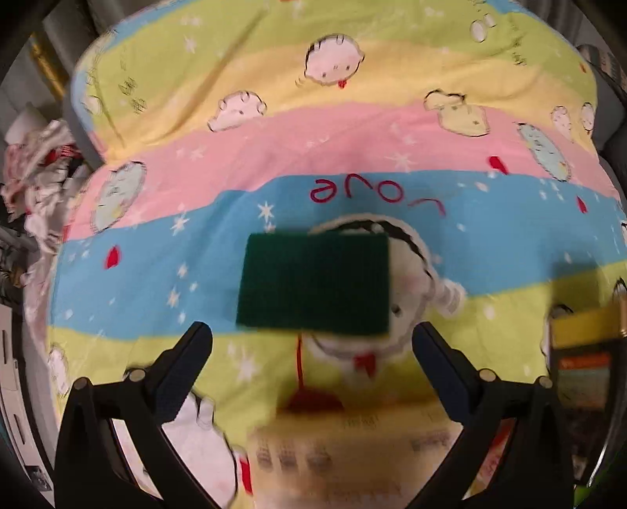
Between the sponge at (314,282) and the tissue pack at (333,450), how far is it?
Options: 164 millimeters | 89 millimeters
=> 89 millimeters
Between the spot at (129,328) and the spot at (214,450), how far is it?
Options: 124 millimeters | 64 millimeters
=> 124 millimeters
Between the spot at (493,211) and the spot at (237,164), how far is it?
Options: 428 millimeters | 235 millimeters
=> 235 millimeters
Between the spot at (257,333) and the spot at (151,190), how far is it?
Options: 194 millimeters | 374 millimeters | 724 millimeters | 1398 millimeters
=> 194 millimeters
